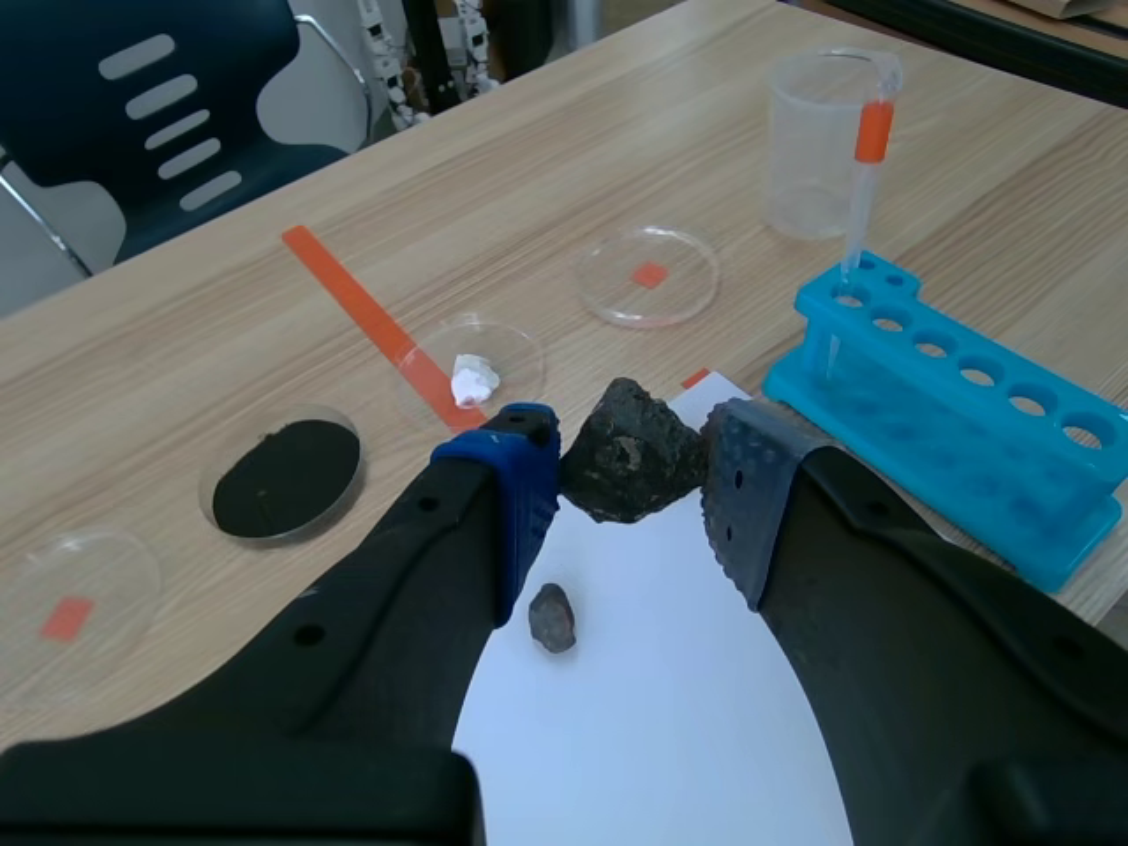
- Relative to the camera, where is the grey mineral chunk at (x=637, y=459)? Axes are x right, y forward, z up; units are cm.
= 1.2, 12.8, -0.4
